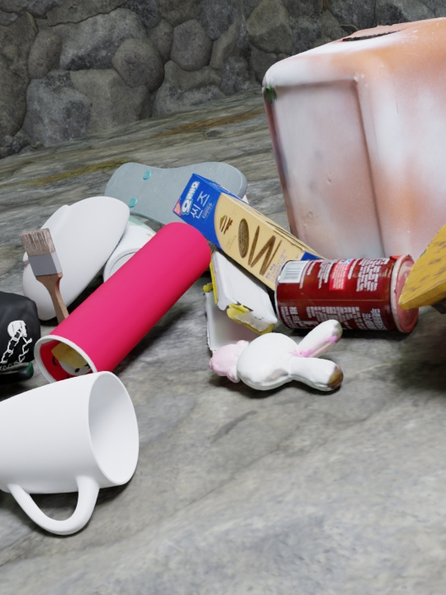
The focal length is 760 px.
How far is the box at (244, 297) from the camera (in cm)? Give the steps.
Edges: (214, 250), (214, 352)
Real span across the view ≈ 10.9 cm
Span in pixels = 352 - 250 = 102 px
Depth = focal length * real span / span in pixels = 760 * 10.9 / 102 = 81.2 cm
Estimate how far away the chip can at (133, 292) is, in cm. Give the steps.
Edges: (48, 381), (204, 238)
Real span across the view ≈ 21.3 cm
Span in pixels = sqrt((204 - 48)^2 + (381 - 238)^2) = 212 px
Depth = focal length * real span / span in pixels = 760 * 21.3 / 212 = 76.4 cm
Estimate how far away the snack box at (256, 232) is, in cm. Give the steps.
Edges: (194, 173), (307, 260)
Real span across the view ≈ 15.9 cm
Span in pixels = sqrt((307 - 194)^2 + (260 - 173)^2) = 143 px
Depth = focal length * real span / span in pixels = 760 * 15.9 / 143 = 84.5 cm
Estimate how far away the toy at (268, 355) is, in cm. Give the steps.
Edges: (210, 368), (338, 365)
Real span across the view ≈ 11.0 cm
Span in pixels = sqrt((338 - 210)^2 + (368 - 365)^2) = 128 px
Depth = focal length * real span / span in pixels = 760 * 11.0 / 128 = 65.3 cm
